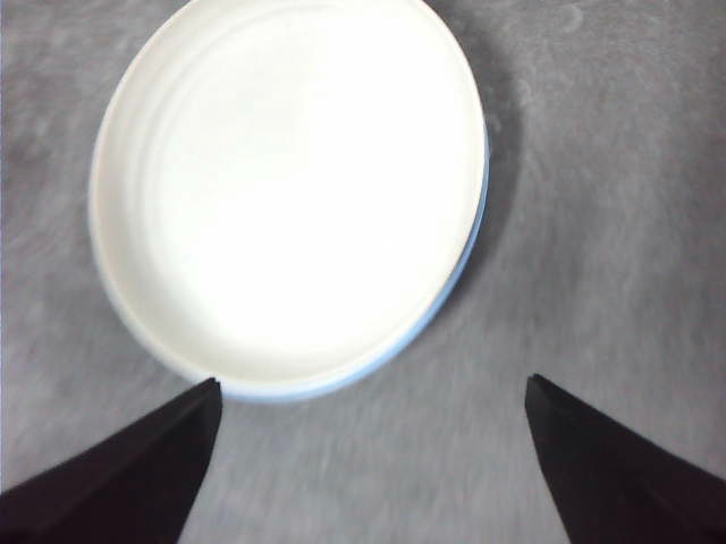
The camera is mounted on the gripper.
> In the gripper's camera frame: up or down to point at the white plate located at (295, 181)? Format: JSON
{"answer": "up"}
> Figure out whether the white plate located at (295, 181) lies left or right of the hand. Format: JSON
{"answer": "left"}
> What is the separation between the fingertips and the blue plate located at (391, 261)? Measure in inches. No need to be exact. Format: JSON
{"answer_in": 5}
